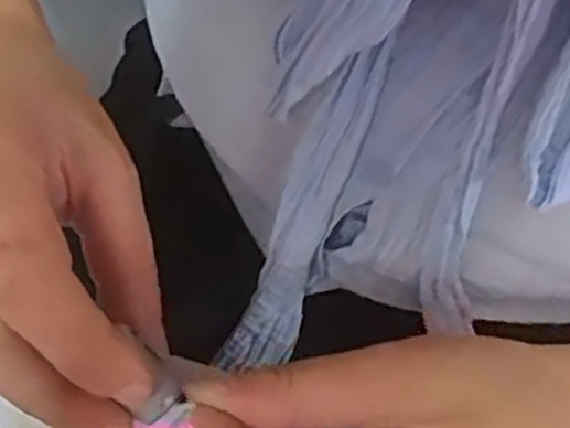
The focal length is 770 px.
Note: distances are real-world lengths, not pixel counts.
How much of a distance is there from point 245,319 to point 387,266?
95 millimetres

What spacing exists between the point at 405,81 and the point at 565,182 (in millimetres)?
54

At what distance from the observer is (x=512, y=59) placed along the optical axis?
8.81 inches

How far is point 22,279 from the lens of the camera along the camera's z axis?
6.49 inches

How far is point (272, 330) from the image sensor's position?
0.379 metres

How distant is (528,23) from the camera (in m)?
0.214

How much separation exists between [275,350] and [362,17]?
0.716 ft

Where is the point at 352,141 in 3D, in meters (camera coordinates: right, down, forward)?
(0.020, -0.022, 0.266)

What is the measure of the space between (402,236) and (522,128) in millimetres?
67

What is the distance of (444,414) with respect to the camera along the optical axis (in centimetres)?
19.9

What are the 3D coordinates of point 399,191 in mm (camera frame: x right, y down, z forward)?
(36, -6, 277)

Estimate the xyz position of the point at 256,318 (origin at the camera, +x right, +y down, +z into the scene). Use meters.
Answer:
(-0.015, 0.051, 0.374)

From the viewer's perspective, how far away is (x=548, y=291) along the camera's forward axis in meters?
0.300

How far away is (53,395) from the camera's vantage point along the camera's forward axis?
0.611ft

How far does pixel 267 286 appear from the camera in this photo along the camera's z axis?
1.138ft

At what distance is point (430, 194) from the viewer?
0.270 meters
